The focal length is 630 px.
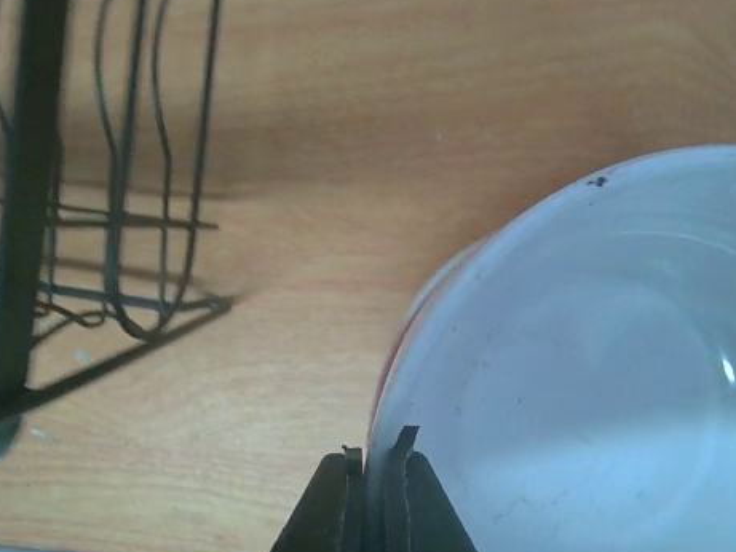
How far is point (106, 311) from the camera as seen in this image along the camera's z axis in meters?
0.288

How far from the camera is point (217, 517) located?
286mm

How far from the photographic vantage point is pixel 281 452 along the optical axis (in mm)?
278

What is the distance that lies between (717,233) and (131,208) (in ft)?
0.781

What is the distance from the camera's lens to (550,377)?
138mm

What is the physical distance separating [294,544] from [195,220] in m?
0.230

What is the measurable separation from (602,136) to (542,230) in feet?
0.520

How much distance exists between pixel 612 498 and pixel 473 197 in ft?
0.472

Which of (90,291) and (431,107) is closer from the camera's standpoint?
(431,107)

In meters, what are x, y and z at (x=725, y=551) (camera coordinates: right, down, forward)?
(0.076, 0.059, 0.133)

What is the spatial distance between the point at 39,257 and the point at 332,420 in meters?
0.165

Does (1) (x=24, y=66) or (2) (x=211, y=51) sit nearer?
(1) (x=24, y=66)

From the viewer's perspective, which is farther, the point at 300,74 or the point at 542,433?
the point at 300,74

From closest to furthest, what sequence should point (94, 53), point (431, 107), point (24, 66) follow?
1. point (24, 66)
2. point (431, 107)
3. point (94, 53)

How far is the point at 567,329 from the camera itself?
137mm

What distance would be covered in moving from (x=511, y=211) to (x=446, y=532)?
0.202 m

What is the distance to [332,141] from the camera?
0.265 metres

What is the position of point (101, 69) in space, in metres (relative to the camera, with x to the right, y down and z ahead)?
(-0.120, -0.093, 0.280)

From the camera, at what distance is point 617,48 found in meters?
0.243

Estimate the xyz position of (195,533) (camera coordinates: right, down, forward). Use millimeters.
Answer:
(-79, 118, 288)

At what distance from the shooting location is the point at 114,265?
0.934 ft

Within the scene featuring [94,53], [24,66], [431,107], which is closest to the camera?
[24,66]

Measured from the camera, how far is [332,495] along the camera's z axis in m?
0.075
